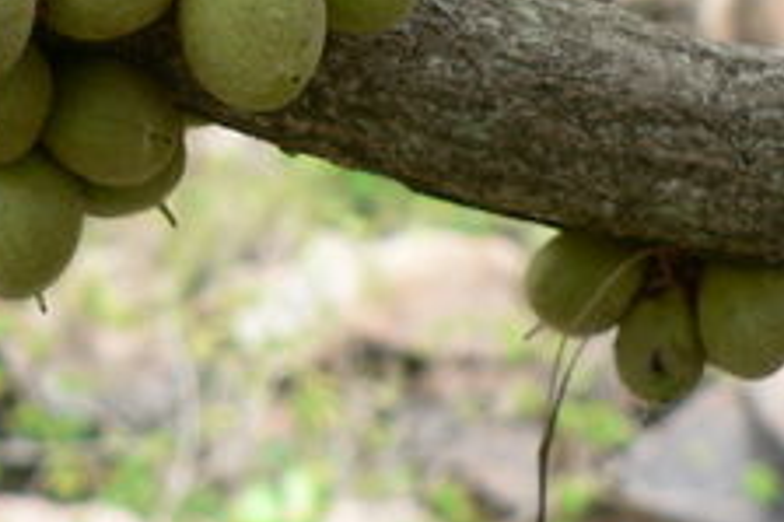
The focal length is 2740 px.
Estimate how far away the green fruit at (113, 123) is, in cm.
43.1
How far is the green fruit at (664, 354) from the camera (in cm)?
47.9
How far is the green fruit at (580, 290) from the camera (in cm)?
47.5
